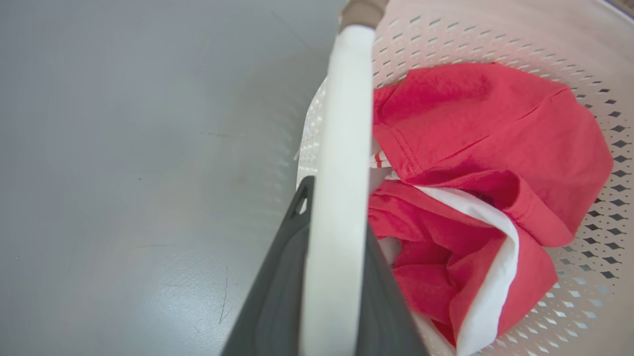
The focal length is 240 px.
Prompt: Find out if the surface at x=477, y=116 is farther than 8cm from the camera
(yes/no)
Response: Yes

Prompt: Estimate the camera's range to the surface at x=427, y=104. Report lengths in centimeters. Just the number.
Response: 16.0

Prompt: please estimate depth for the surface at x=521, y=287
Report lengths in centimeters. Just the number.
Response: 15.3

Prompt: How far would I have to move to get from the surface at x=427, y=104 to the surface at x=459, y=203 in a straight line in centimeters? Just the number.
Response: 6.7

